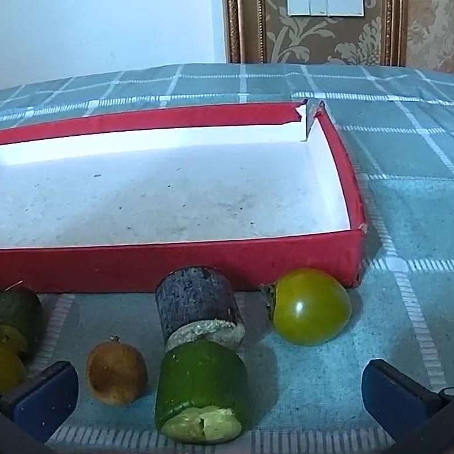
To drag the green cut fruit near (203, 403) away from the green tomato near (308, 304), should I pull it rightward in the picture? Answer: no
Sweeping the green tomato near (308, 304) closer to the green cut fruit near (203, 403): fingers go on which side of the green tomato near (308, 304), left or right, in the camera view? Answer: right
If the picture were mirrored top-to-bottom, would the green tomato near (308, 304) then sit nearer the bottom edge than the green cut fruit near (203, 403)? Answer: yes
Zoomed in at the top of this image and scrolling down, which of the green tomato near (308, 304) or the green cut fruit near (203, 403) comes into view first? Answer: the green tomato
